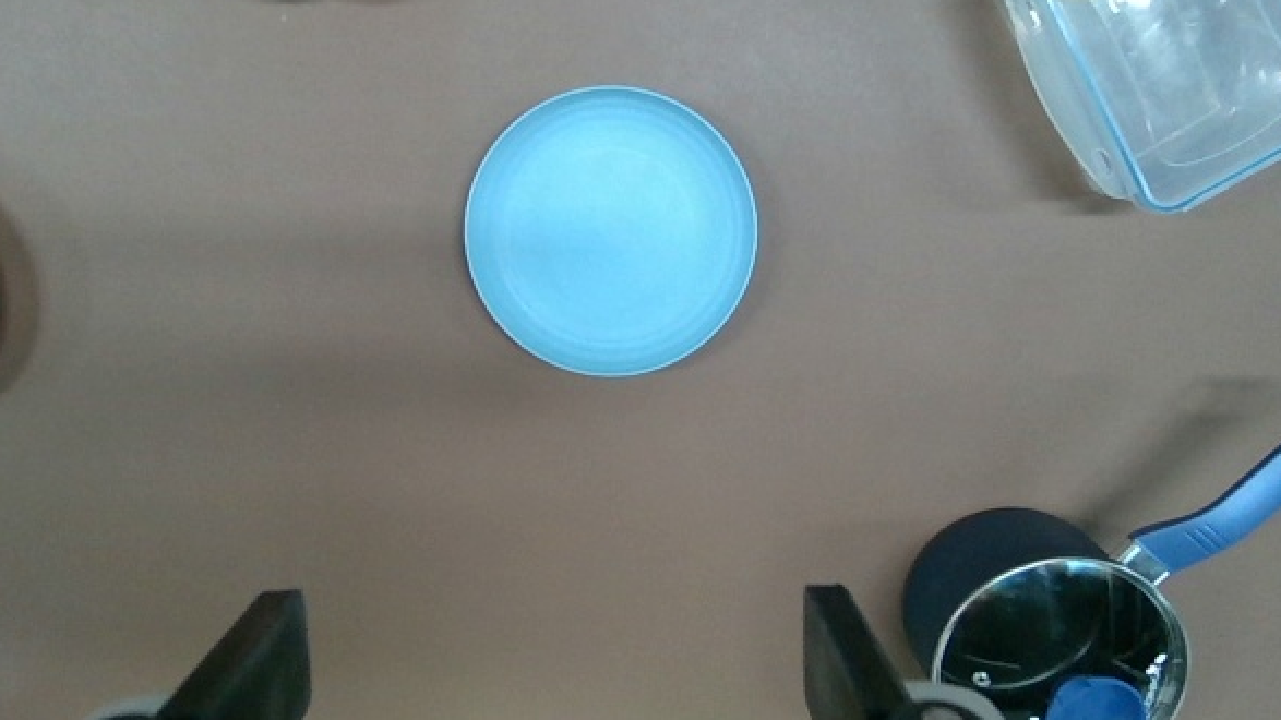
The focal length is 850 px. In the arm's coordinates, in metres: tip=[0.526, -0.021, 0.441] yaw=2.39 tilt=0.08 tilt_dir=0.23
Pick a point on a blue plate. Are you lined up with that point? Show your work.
Blue plate: at (612, 228)
Where the gripper would land: (621, 261)
Offset right in the picture: about -0.007 m
Offset up in the picture: about 0.024 m
Picture right, in the arm's axes = (cos(yaw), sin(yaw)) = (cos(2.39), sin(2.39)) = (-0.731, 0.683)
Picture up, in the arm's axes = (-sin(yaw), cos(yaw)) = (-0.683, -0.731)
Move = offset right * picture right + offset up * picture up = -0.007 * (-0.731, 0.683) + 0.024 * (-0.683, -0.731) = (-0.011, -0.022) m
Target = tip + move = (0.526, -0.021) + (-0.011, -0.022) = (0.515, -0.043) m
Distance to move = sqrt((-0.011)^2 + (-0.022)^2) = 0.025 m
Lined up (within 0.02 m)? 0.025 >= 0.02, so no
